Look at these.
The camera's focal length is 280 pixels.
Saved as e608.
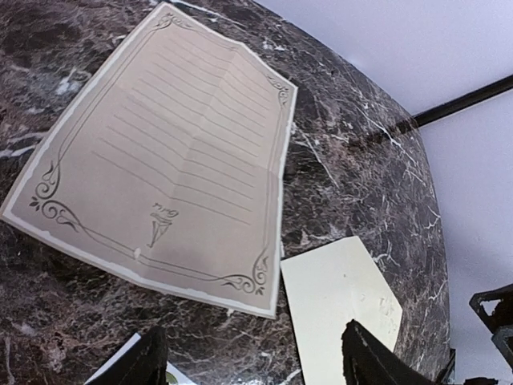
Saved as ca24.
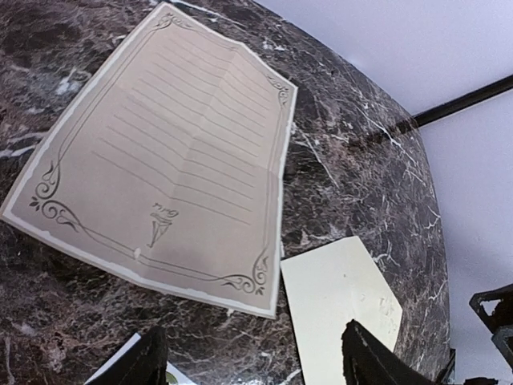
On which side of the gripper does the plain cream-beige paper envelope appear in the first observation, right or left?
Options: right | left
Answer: right
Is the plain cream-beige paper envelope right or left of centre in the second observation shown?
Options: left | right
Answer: right
